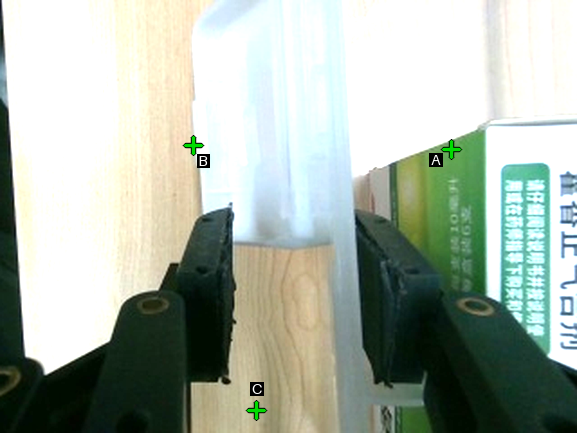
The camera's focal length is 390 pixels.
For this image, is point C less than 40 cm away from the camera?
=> yep
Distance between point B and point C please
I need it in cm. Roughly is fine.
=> 12 cm
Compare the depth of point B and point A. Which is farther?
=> point B
